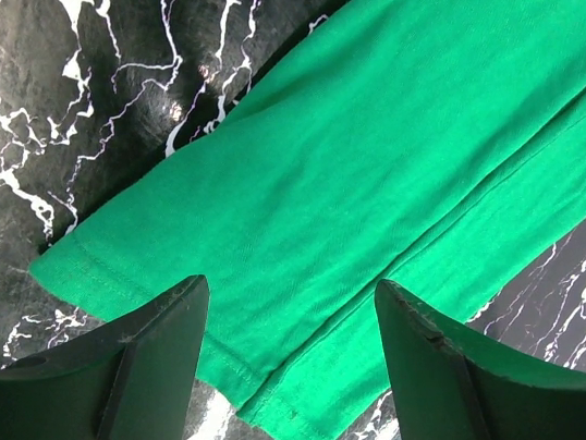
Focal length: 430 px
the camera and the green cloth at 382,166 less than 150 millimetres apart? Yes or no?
No

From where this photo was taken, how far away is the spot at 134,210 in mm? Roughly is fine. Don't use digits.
One hundred sixty-six millimetres

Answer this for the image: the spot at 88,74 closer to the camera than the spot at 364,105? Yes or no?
Yes

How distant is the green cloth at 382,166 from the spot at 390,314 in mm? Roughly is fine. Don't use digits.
Ninety-one millimetres

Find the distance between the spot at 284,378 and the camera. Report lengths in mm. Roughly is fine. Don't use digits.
Two hundred thirty-five millimetres

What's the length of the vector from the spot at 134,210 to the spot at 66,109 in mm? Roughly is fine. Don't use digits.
Forty-two millimetres

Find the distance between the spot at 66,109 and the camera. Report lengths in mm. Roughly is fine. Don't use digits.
One hundred forty-six millimetres

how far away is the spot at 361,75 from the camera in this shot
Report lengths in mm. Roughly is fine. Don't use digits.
One hundred seventy-eight millimetres

